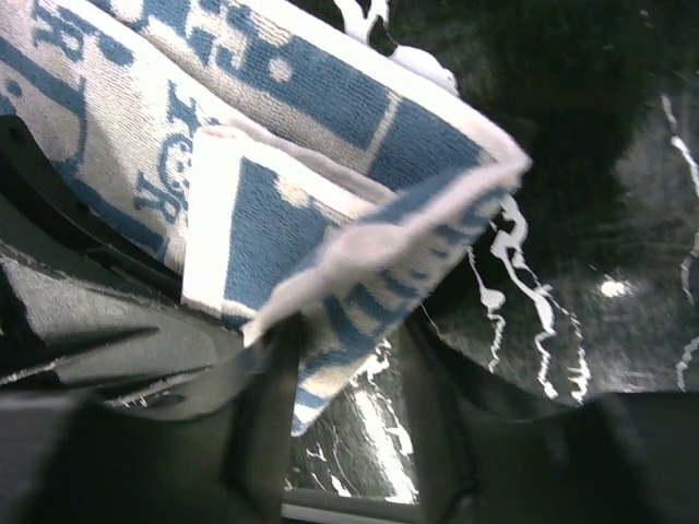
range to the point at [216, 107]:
13.8cm.
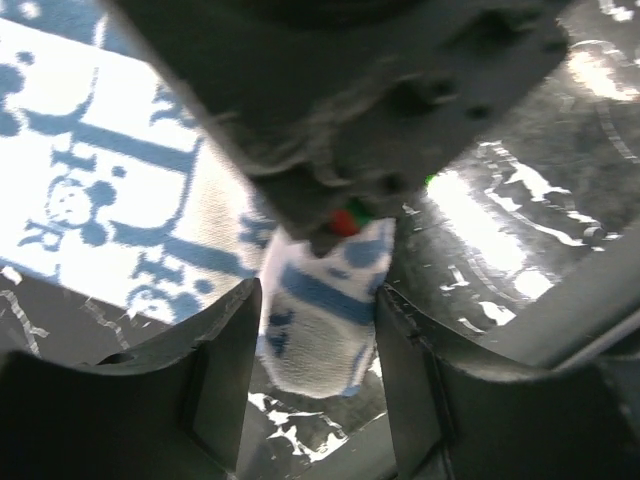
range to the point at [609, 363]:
3.4cm.
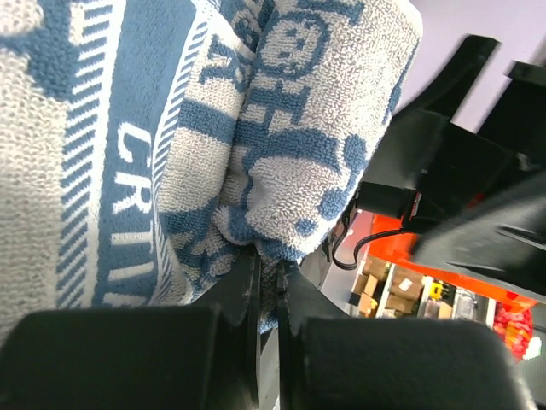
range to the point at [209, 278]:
13.9cm.
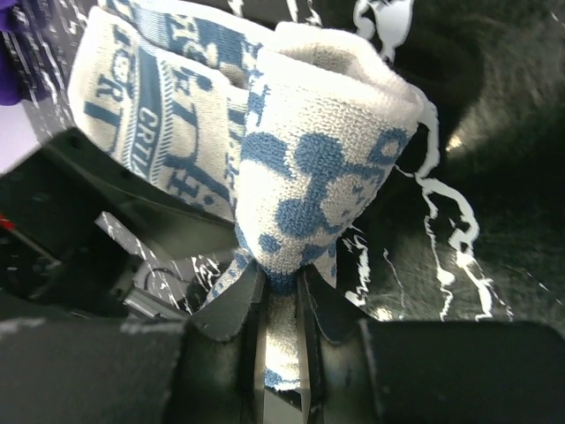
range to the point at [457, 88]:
11.1cm.
